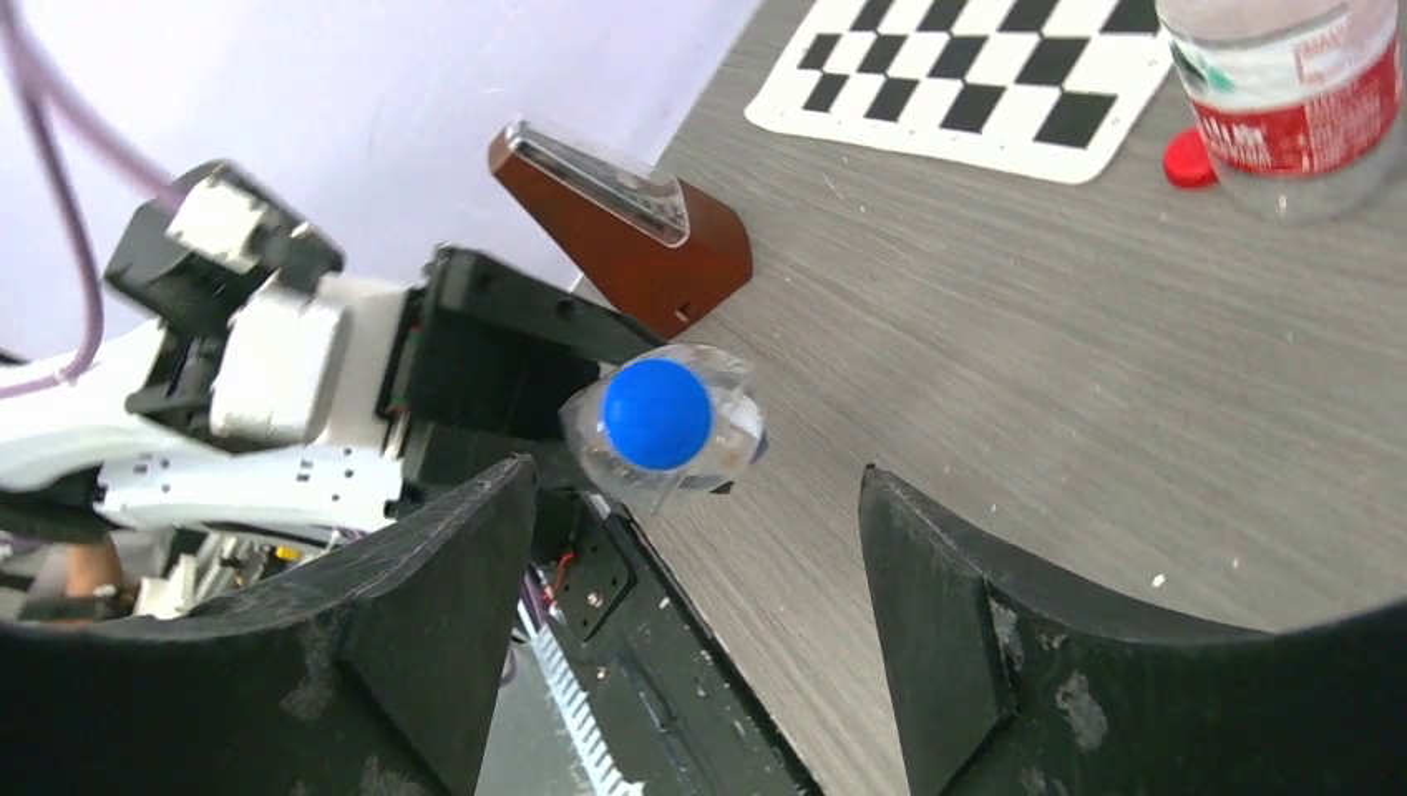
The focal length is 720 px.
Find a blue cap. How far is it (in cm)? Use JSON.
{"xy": [657, 407], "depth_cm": 18.6}
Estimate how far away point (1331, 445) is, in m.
0.28
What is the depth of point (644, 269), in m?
0.54
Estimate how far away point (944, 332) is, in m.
0.43
